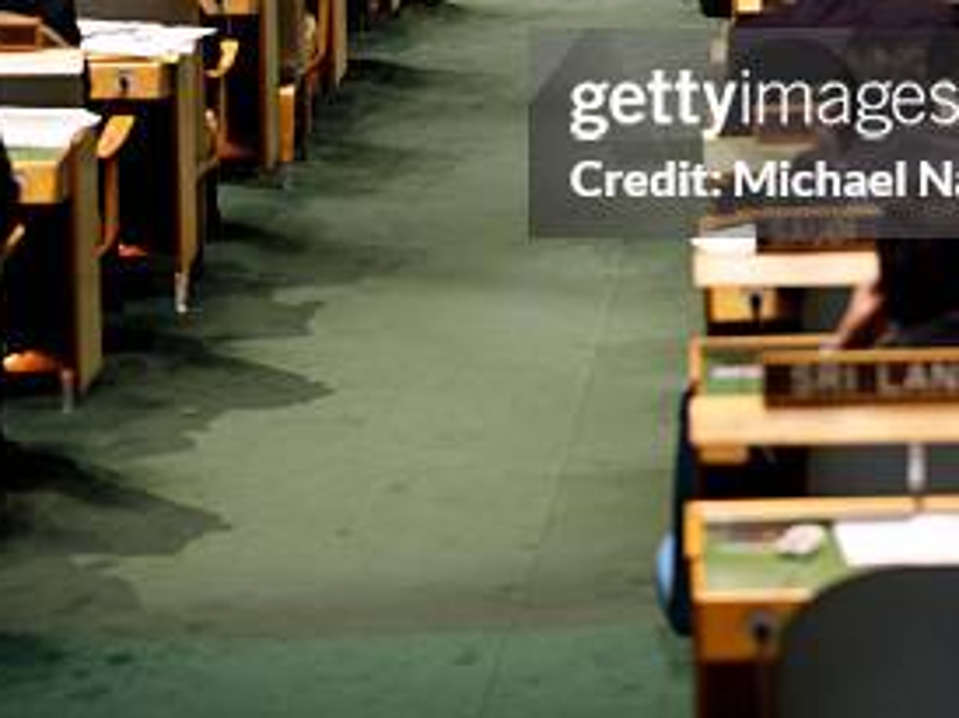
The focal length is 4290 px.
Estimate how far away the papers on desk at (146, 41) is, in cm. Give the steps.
Endpoints: (81, 37), (209, 41)
True span ≈ 30.6 cm
Span in pixels = √((209 − 81)² + (41 − 37)²) = 128 px
Depth = focal length × true span ÷ span in pixels = 4290 × 30.6 ÷ 128 = 1025.6 cm
